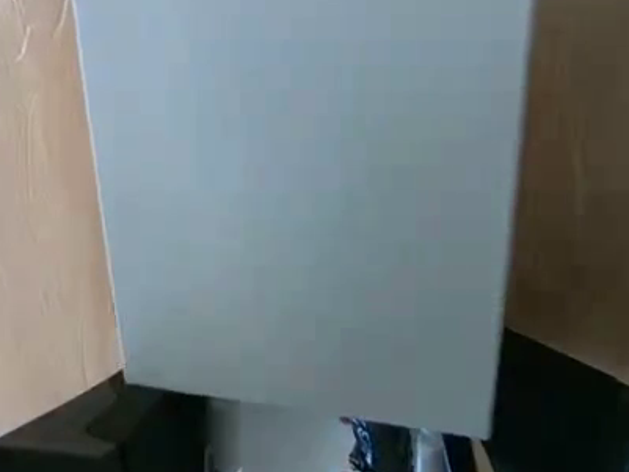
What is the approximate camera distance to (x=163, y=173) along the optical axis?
64mm

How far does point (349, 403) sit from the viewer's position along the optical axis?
68 mm

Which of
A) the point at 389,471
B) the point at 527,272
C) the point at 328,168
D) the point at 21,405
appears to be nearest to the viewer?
the point at 328,168

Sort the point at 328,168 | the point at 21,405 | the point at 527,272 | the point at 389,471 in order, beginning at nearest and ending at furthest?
the point at 328,168 → the point at 389,471 → the point at 527,272 → the point at 21,405

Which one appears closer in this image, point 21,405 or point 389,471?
point 389,471

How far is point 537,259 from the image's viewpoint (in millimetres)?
103

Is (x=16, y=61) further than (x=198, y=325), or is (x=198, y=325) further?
(x=16, y=61)

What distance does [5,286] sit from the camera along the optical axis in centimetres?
14.6

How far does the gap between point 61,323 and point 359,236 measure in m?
0.12

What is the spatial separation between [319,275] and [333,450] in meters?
0.04

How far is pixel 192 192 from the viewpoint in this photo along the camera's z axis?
0.06 meters

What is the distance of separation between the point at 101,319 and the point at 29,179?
4.3 centimetres

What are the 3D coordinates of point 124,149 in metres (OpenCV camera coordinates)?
(-0.024, -0.011, 0.064)

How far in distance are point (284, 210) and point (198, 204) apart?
0.01 m

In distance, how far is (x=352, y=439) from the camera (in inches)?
3.31

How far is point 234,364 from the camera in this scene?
6.8 cm

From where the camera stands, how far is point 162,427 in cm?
7.0

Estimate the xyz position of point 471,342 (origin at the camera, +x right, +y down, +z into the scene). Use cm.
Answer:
(1.9, 1.3, 6.3)

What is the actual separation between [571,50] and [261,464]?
0.09 m

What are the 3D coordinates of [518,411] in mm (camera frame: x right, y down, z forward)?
(34, 29, 84)

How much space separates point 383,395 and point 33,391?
0.13 m

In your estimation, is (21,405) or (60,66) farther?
(21,405)

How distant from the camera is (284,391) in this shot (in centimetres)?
6.8
